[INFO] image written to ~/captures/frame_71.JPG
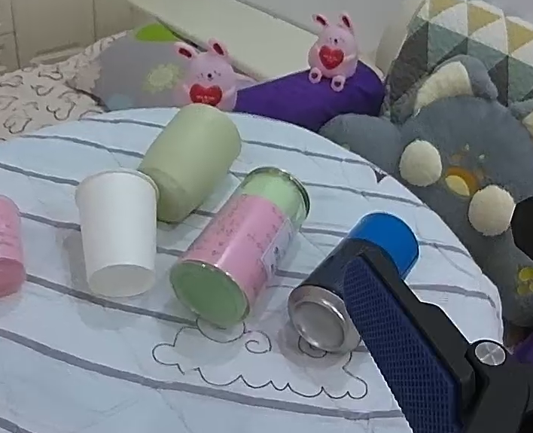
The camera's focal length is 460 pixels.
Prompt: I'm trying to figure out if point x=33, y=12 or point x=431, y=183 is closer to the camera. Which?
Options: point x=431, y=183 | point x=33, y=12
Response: point x=431, y=183

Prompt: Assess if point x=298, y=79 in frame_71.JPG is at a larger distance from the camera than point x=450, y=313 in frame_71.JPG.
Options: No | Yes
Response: Yes

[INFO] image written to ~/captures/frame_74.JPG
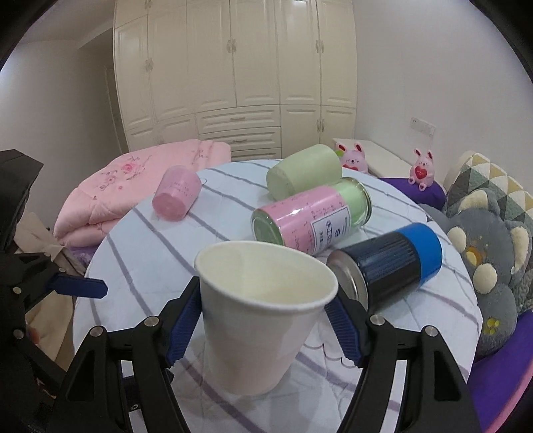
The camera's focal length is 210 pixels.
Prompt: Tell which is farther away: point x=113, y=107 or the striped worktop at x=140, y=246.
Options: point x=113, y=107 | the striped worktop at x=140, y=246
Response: point x=113, y=107

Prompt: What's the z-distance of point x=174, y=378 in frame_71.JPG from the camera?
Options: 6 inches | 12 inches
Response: 12 inches

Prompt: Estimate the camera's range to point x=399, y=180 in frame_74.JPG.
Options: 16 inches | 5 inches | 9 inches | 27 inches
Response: 27 inches

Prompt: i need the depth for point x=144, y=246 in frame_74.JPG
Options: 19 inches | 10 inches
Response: 10 inches

